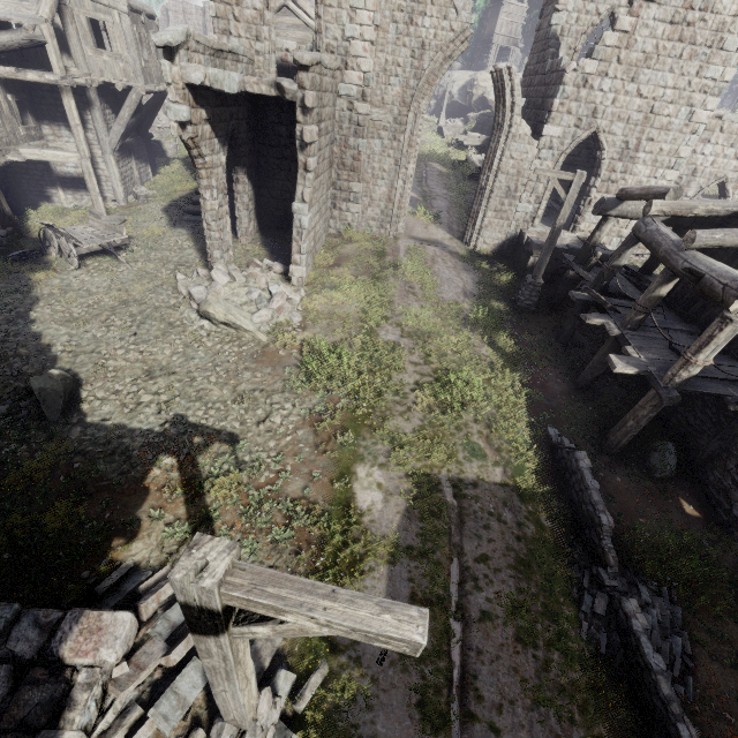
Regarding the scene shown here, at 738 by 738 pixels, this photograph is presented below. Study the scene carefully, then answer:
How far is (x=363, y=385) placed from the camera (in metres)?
10.1

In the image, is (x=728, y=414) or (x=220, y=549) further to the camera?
(x=728, y=414)

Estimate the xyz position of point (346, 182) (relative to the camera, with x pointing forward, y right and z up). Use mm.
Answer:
(16141, -984, 8146)

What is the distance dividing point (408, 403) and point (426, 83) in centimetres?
1265

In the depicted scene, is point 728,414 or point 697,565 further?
point 728,414

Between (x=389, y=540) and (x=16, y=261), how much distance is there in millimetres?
16987

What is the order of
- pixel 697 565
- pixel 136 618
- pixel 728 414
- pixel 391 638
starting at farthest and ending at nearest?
1. pixel 728 414
2. pixel 697 565
3. pixel 136 618
4. pixel 391 638

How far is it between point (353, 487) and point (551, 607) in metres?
4.20

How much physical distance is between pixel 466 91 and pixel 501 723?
52.4m

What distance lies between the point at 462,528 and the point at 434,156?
29.2 meters

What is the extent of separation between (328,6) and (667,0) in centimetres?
1156

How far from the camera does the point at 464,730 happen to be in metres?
5.26

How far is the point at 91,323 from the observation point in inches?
436

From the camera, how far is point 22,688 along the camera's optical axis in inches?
173

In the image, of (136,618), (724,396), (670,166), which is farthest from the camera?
(670,166)

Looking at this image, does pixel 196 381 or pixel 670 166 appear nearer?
pixel 196 381

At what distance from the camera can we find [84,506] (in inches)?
278

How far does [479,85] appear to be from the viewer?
132 feet

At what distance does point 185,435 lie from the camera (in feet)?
27.8

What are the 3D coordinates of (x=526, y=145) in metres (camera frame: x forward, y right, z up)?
(15.27, 6.52, 9.24)

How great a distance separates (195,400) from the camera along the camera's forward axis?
30.3ft

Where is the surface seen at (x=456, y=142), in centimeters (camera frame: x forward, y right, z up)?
(3356, 792, 2061)

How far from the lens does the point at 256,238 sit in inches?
651
